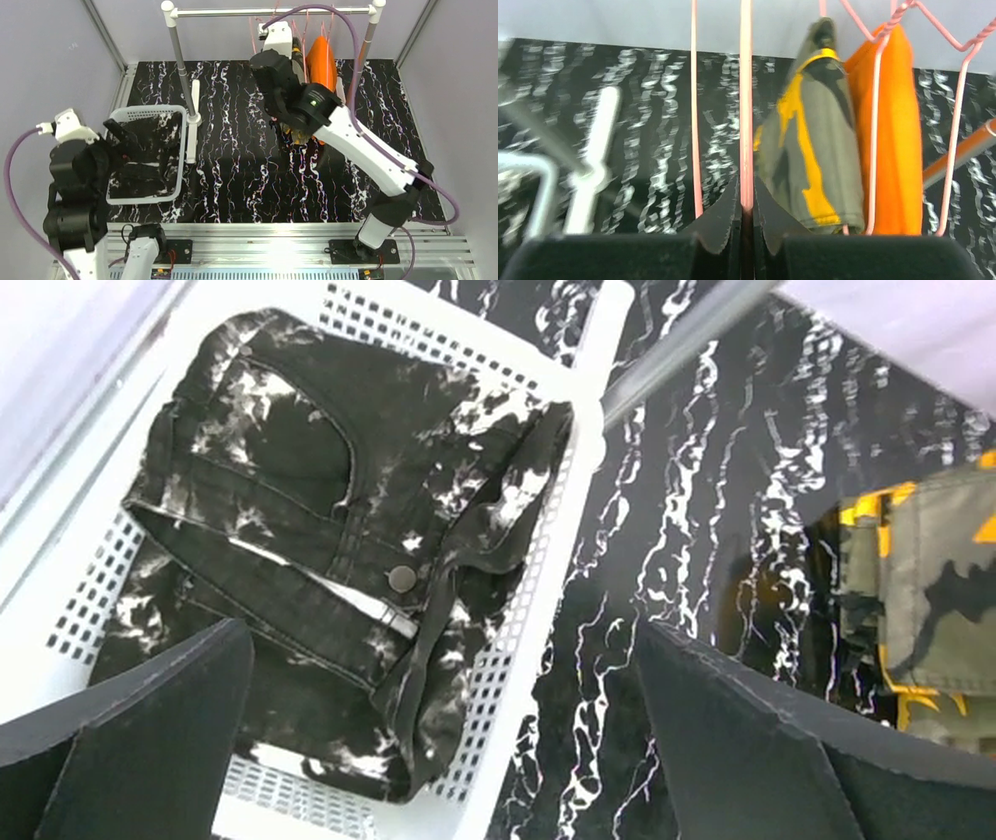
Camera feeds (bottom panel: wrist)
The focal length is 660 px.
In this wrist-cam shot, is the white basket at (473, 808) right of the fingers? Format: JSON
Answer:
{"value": true}
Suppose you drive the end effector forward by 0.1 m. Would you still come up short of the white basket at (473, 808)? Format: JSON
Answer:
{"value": false}
